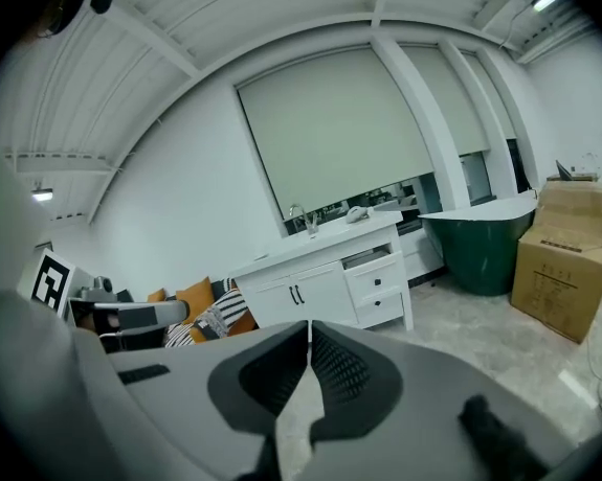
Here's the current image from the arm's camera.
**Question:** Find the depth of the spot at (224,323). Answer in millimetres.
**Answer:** Around 1040 mm.

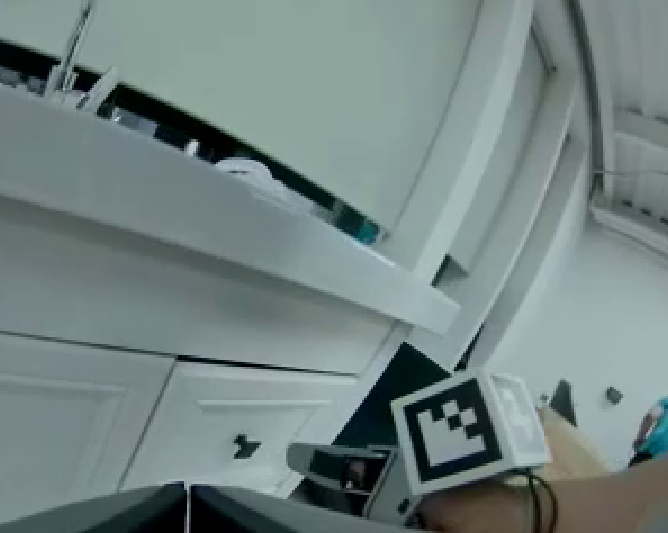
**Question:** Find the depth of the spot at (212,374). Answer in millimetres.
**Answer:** Around 285 mm.

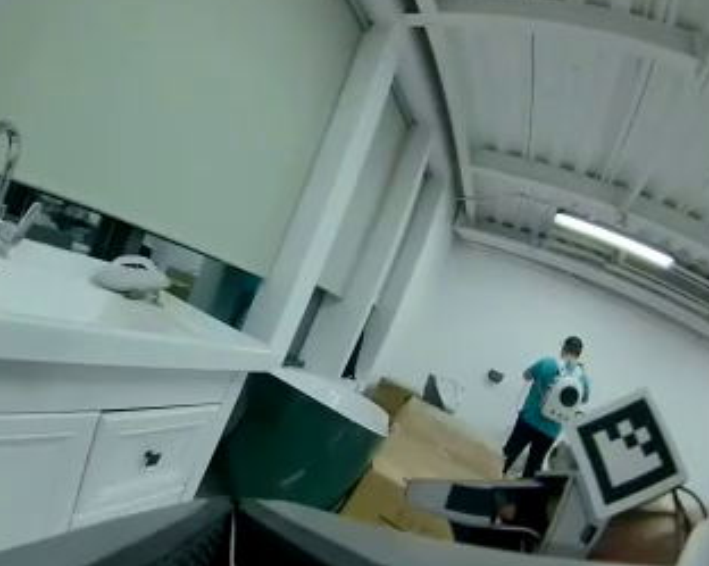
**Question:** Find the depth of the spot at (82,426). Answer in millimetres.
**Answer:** Around 363 mm.

